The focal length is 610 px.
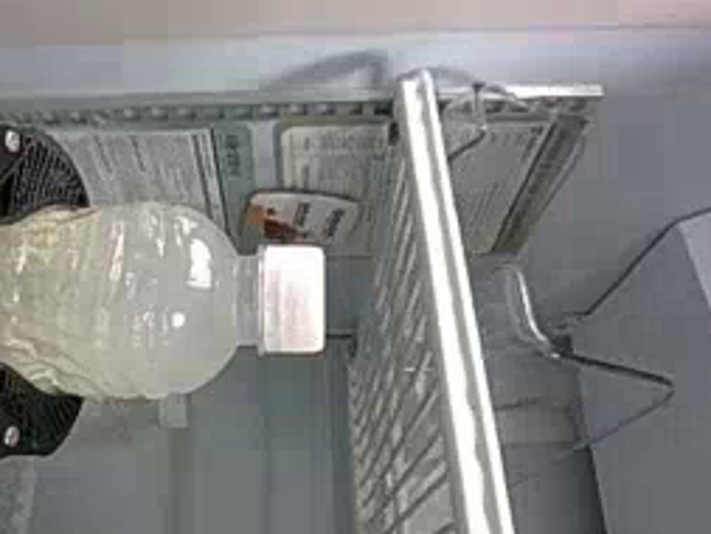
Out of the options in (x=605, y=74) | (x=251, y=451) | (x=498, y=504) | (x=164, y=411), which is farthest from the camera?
(x=251, y=451)

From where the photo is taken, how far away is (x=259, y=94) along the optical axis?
0.984 ft

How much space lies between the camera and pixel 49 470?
49.6 cm

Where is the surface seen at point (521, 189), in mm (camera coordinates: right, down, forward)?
(98, -46, 385)

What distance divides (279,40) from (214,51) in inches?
1.19

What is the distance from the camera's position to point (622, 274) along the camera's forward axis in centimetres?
49.0

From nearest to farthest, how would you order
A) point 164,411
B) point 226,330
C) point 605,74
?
point 226,330 → point 605,74 → point 164,411

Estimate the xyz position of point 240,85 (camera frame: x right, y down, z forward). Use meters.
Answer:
(-0.057, -0.088, 0.295)

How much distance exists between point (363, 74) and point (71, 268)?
0.198 metres

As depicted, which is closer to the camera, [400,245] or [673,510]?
[400,245]

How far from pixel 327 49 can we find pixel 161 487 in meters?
0.395

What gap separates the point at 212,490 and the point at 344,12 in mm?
402

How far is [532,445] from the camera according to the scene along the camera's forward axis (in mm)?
539

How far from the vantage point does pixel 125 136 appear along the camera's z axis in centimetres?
31.7

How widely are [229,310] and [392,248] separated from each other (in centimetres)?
20.9

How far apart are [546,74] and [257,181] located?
0.533 feet

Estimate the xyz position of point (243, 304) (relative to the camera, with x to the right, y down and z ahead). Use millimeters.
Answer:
(-28, 9, 146)

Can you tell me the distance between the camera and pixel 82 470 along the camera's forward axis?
1.642 ft

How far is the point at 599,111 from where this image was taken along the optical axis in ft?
1.096

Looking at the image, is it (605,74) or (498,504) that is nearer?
(498,504)

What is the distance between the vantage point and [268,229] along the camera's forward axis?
39.1 centimetres

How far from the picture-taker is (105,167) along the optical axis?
336mm

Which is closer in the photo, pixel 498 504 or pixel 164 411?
pixel 498 504
